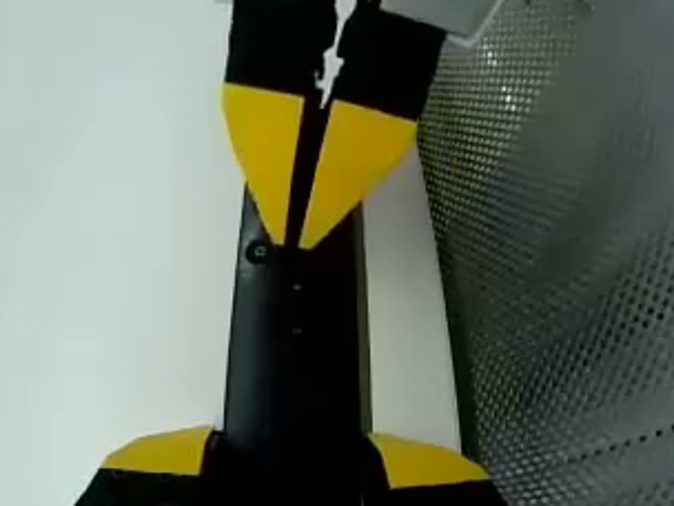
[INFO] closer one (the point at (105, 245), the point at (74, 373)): The point at (74, 373)
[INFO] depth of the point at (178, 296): 15.0 cm
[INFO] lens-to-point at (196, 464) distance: 8.3 cm
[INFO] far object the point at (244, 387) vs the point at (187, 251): The point at (187, 251)
